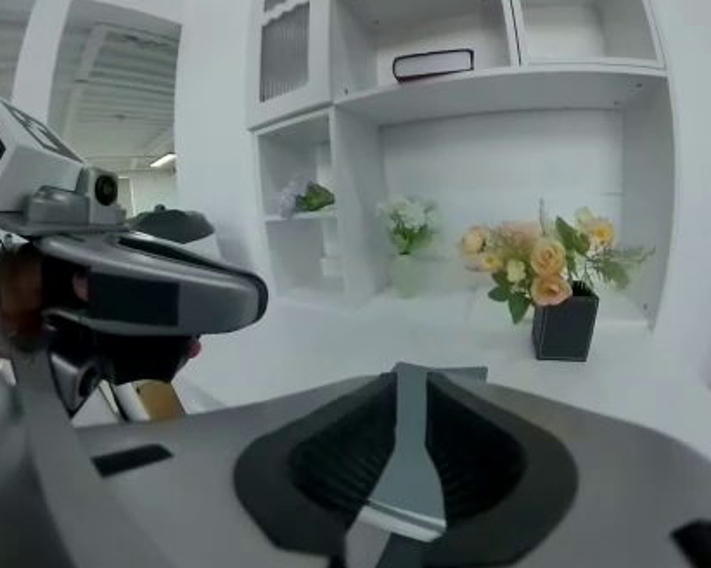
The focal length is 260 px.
Compute the depth of the book at <435, 66> in camera coordinates. Spell it out. Thirty-eight centimetres
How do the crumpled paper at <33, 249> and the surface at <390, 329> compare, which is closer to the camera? No crumpled paper in view
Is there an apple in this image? Nope
